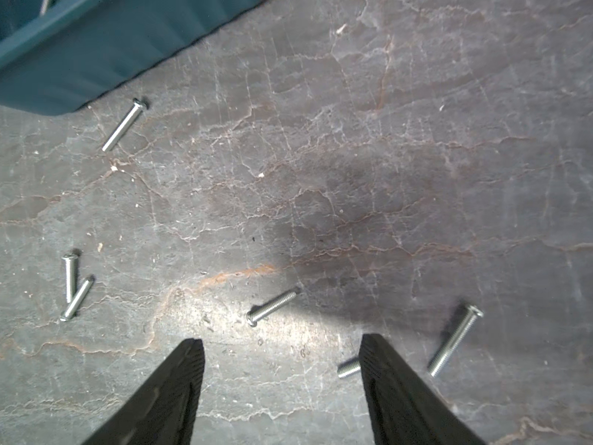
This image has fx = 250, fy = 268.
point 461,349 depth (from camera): 15 cm
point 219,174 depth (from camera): 16 cm
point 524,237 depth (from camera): 14 cm
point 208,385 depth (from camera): 17 cm
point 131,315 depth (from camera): 17 cm
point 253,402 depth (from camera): 16 cm
